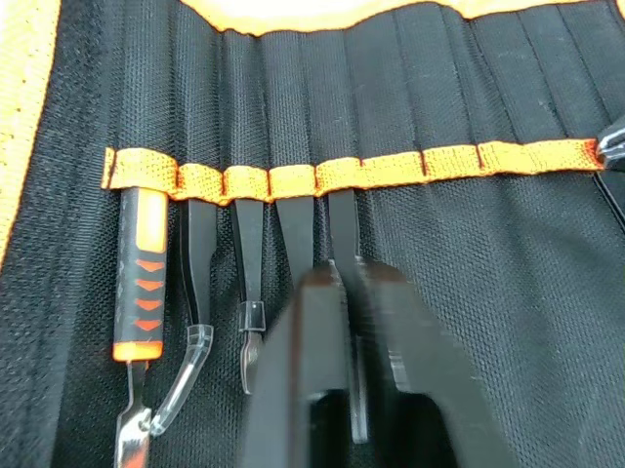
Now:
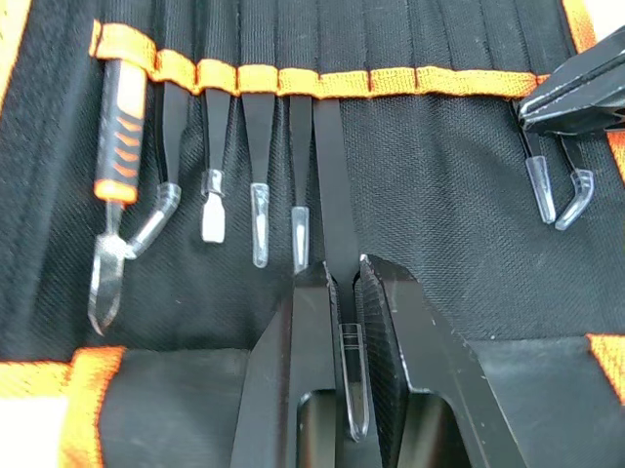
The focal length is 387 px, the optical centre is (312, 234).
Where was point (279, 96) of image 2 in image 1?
[318, 196]
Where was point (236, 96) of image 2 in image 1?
[270, 202]
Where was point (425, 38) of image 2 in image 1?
[481, 107]
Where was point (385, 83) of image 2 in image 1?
[442, 165]
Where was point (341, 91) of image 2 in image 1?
[389, 178]
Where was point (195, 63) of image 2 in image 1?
[221, 171]
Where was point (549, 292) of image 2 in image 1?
out of view
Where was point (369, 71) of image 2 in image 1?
[421, 151]
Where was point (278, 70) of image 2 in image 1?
[315, 167]
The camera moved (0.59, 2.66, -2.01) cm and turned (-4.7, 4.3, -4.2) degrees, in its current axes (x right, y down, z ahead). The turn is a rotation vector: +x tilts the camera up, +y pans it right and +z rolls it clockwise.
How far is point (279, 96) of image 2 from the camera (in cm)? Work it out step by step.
In image 1: (318, 196)
Lens distortion: small
Without the rotation = (318, 196) rotated by (4.7, -4.3, 4.2) degrees = (293, 163)
Shift in y = 163 − 96 = 67 px
Pixels from centre = 163 − 234 = -71 px
Depth = (focal length × move down − pixels from centre × move ahead) ÷ shift = (387 × 2.66 − (-71) × (-2.01)) ÷ 67 = (1029.42 − 142.71) ÷ 67 = 886.71 ÷ 67 = 13.2 cm
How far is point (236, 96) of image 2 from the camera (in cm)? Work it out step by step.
In image 1: (270, 202)
Lens distortion: small
Without the rotation = (270, 202) rotated by (4.7, -4.3, 4.2) degrees = (243, 165)
Shift in y = 165 − 96 = 69 px
Pixels from centre = 165 − 234 = -69 px
Depth = (focal length × move down − pixels from centre × move ahead) ÷ shift = (387 × 2.66 − (-69) × (-2.01)) ÷ 69 = (1029.42 − 138.69) ÷ 69 = 890.73 ÷ 69 = 12.9 cm
